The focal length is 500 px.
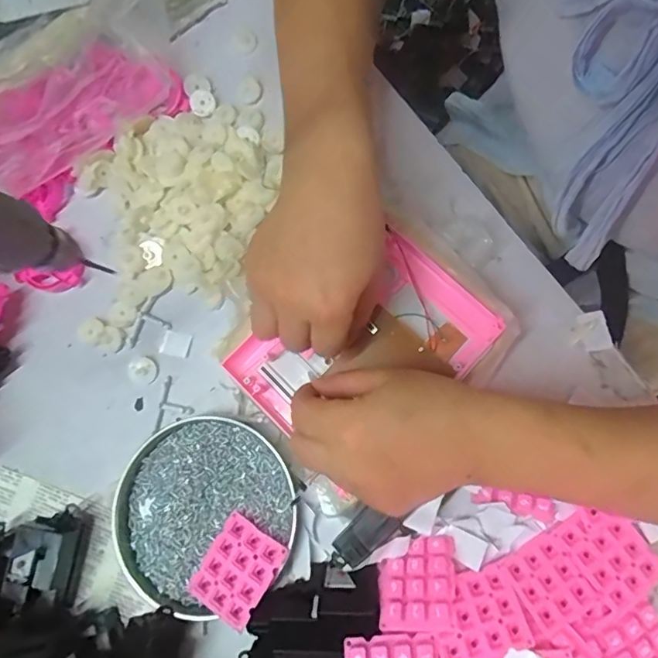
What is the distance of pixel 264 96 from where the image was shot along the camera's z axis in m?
0.448

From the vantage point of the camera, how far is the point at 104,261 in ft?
1.474

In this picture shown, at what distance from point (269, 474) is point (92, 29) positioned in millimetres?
421

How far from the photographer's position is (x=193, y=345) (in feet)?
1.398

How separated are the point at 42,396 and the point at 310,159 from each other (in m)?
0.317

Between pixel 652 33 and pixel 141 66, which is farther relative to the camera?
pixel 141 66

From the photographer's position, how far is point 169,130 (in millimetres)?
446

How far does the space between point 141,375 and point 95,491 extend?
0.317 feet

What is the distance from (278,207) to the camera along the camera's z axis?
0.995 ft

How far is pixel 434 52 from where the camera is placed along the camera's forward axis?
0.661m

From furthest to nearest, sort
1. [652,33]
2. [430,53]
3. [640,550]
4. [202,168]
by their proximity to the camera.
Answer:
[430,53], [202,168], [640,550], [652,33]

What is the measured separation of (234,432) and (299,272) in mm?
166

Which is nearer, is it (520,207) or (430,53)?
(520,207)

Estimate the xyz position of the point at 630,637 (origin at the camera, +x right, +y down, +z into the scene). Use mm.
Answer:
(197, 200, 325)

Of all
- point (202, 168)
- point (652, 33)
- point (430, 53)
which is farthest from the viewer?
point (430, 53)

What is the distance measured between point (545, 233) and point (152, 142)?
370 mm

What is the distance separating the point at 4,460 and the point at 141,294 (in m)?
0.175

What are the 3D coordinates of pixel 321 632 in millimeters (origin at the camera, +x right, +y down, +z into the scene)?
(-4, 200, 345)

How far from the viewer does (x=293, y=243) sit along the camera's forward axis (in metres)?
0.286

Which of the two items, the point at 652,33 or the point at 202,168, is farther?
the point at 202,168

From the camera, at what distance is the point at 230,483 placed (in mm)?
394

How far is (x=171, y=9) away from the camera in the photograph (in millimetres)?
466

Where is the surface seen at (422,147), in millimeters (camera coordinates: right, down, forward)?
(79, -155, 411)
